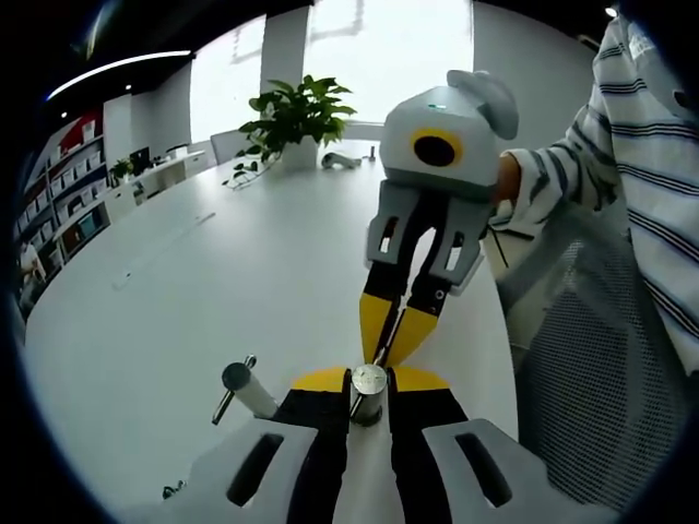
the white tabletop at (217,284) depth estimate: 10.3 inches
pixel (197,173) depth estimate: 87.8 inches
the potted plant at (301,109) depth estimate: 25.0 inches
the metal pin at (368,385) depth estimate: 4.5 inches
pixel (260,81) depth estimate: 75.2 inches
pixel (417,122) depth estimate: 4.0 inches
